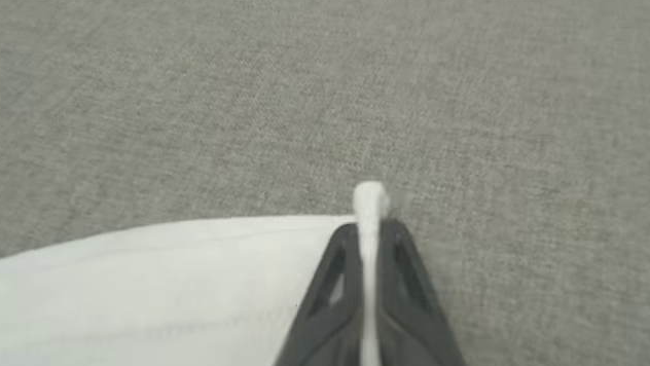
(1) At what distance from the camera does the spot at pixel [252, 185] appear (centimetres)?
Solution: Estimated at 12.7 cm.
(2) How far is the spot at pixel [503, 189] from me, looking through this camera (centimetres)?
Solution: It's roughly 10.9 cm from the lens.
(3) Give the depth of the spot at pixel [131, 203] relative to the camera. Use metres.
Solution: It's roughly 0.131 m from the lens.
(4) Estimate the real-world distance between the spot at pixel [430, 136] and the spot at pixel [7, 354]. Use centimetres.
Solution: It comes to 10.5 cm.
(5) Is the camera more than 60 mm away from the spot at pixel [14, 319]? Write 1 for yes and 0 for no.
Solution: 1
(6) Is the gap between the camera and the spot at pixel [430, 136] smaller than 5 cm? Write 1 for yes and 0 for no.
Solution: 0
